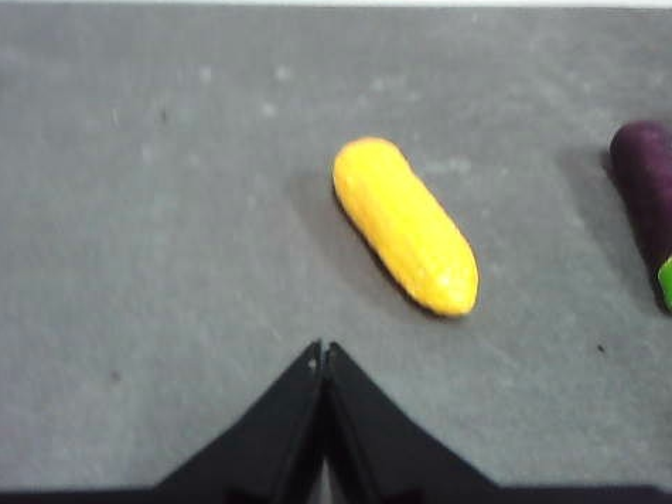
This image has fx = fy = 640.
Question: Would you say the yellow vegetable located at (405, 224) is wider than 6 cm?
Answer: no

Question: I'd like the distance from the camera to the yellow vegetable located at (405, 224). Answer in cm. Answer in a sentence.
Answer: Looking through the camera, the yellow vegetable located at (405, 224) is about 31.7 cm away.

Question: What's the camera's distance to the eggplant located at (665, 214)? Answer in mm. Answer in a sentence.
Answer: Measured from the camera, the eggplant located at (665, 214) is 350 mm away.

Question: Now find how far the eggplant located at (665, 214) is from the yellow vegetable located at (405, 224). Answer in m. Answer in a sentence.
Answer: Between the yellow vegetable located at (405, 224) and the eggplant located at (665, 214), the distance is 0.149 m.

